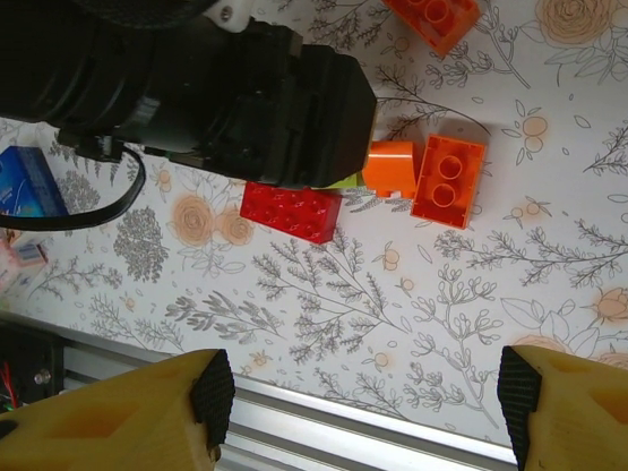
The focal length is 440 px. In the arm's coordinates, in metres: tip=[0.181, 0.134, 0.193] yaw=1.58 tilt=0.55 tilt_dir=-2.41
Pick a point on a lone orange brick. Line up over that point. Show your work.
Lone orange brick: at (430, 1)
Spot straight below the gripper: (479, 248)
Offset right in the image ≈ -0.021 m
Offset up in the image ≈ 0.139 m
Image right, in the arm's axes = (cos(yaw), sin(yaw)) = (cos(1.58), sin(1.58)) = (-0.009, 1.000)
Image up, in the arm's axes = (-sin(yaw), cos(yaw)) = (-1.000, -0.009)
Move = offset right * image right + offset up * image up = -0.021 * (-0.009, 1.000) + 0.139 * (-1.000, -0.009) = (-0.139, -0.022) m
Goal = tip + move = (0.181, 0.134) + (-0.139, -0.022) = (0.042, 0.112) m
Distance to move = sqrt((-0.139)^2 + (-0.022)^2) = 0.141 m
Already lined up (within 0.02 m)? 0.141 >= 0.02, so no
